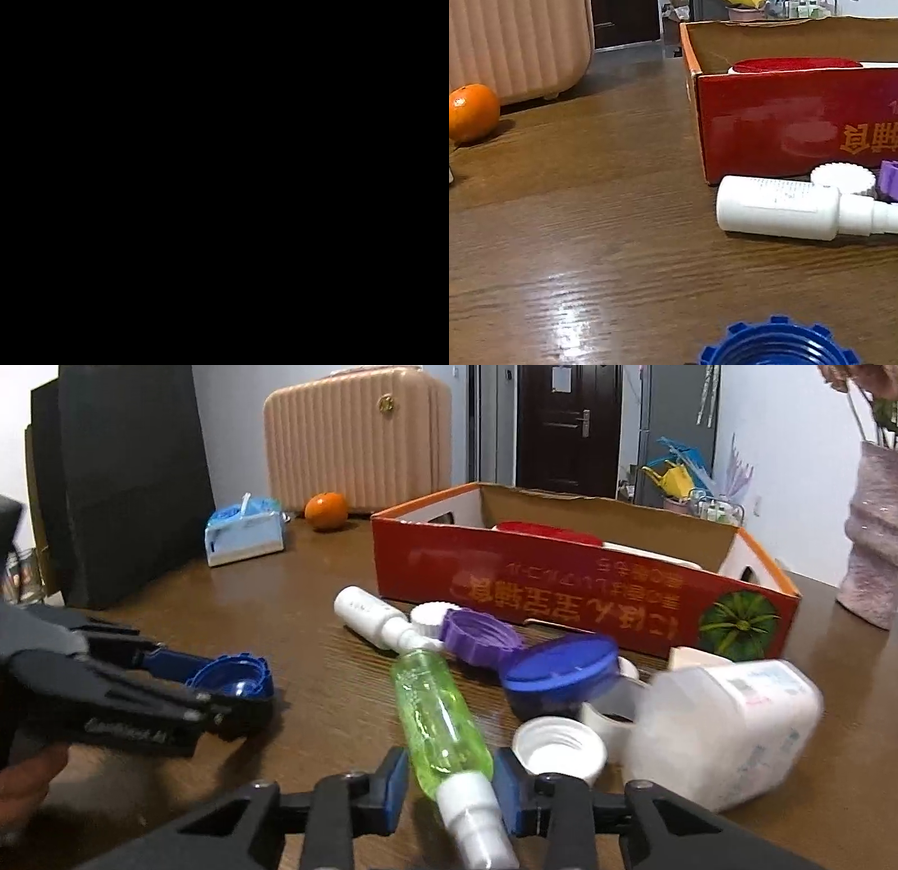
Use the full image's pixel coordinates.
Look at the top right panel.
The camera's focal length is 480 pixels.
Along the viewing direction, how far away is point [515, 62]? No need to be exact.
About 19 inches
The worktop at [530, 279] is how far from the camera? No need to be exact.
About 9 inches
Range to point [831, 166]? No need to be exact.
About 10 inches
